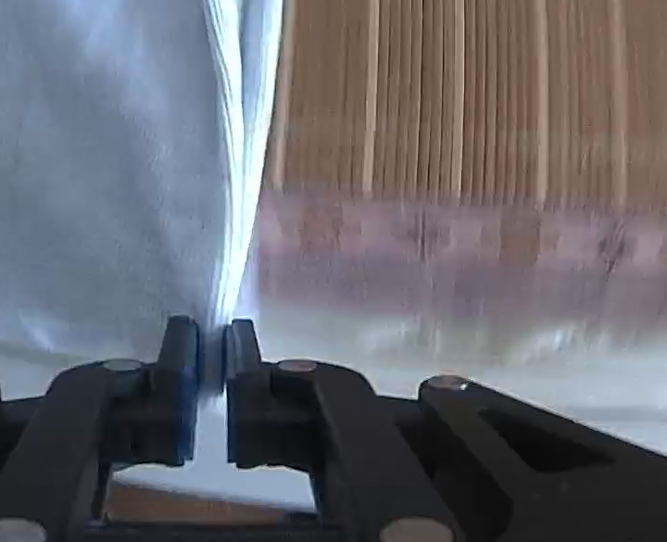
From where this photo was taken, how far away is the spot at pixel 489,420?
9.1 centimetres.

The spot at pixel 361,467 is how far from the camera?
7.3 centimetres.

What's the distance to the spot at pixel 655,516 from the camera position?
6.1 centimetres.

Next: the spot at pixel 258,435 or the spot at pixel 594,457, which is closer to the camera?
The spot at pixel 594,457.

